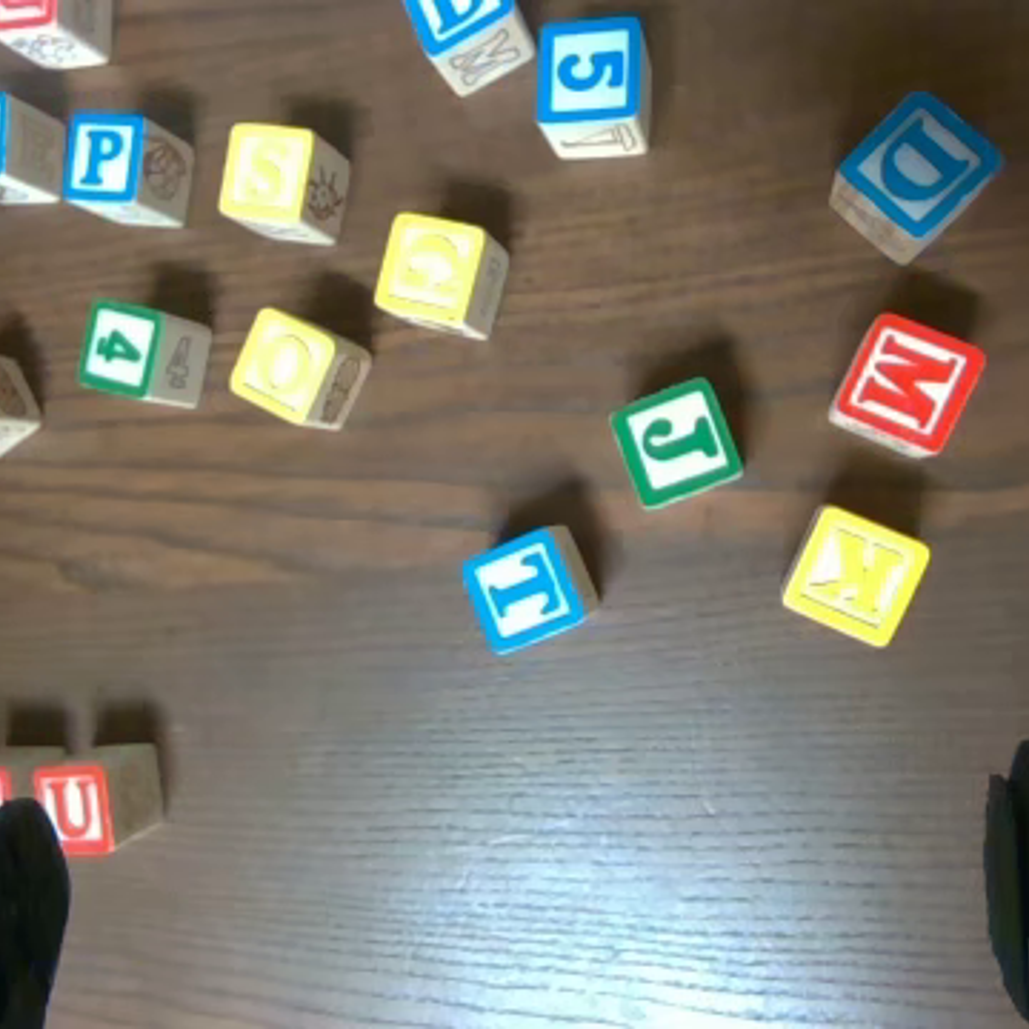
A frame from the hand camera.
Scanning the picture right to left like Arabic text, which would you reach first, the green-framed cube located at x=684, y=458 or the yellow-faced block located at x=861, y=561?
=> the yellow-faced block
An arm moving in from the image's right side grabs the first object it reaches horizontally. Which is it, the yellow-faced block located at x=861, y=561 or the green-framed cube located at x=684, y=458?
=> the yellow-faced block
